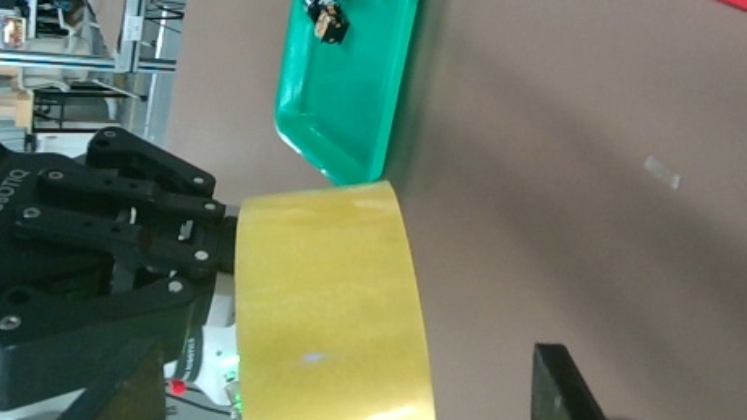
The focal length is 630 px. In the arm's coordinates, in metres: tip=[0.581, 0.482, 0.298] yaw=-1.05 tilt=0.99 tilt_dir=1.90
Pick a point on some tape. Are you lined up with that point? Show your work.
Tape: at (336, 346)
Where the gripper would land if lowered vertically: (355, 357)
Error right in the picture ≈ 0.007 m, ignoring height (the point only appears left of the landing spot because of the viewpoint)
Error up in the picture ≈ 0.006 m
Picture right, in the arm's axes = (cos(yaw), sin(yaw)) = (cos(-1.05), sin(-1.05)) = (0.498, -0.867)
Picture up, in the arm's axes = (-sin(yaw), cos(yaw)) = (0.867, 0.498)
Move = error right × picture right + error up × picture up = 0.007 × (0.498, -0.867) + 0.006 × (0.867, 0.498) = (0.009, -0.003) m
New position = tip + move = (0.581, 0.482) + (0.009, -0.003) = (0.590, 0.479) m
Length of the move = √(0.009² + (-0.003)²) = 0.009 m
Lined up (within 0.02 m)? 0.009 < 0.02, so yes
